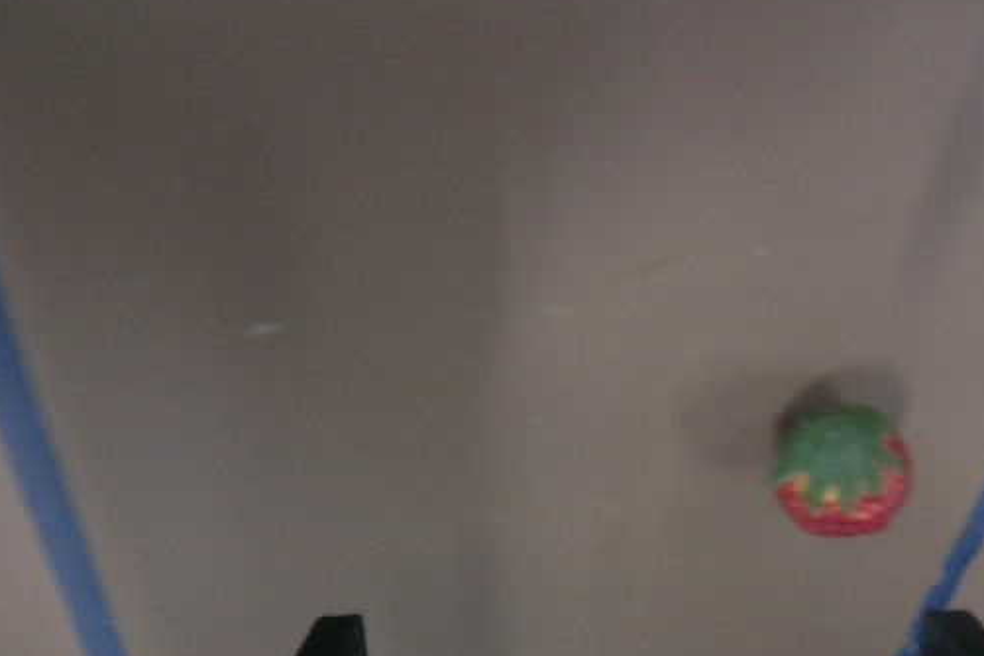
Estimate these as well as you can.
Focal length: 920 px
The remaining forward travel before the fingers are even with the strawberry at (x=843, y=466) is 7.5 cm.
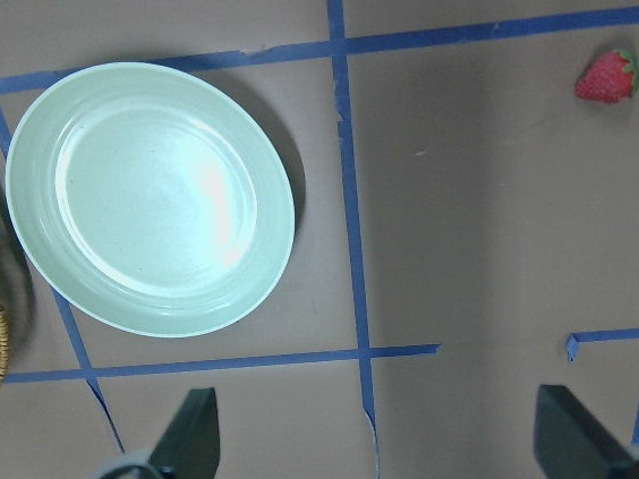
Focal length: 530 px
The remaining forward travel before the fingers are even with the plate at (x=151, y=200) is 22.7 cm.
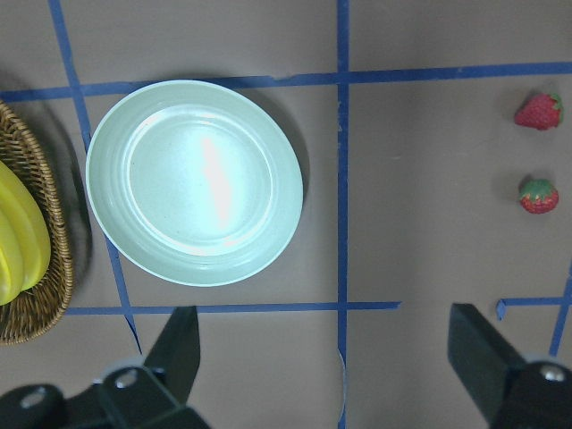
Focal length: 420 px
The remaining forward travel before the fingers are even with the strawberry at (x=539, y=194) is 22.4 cm.
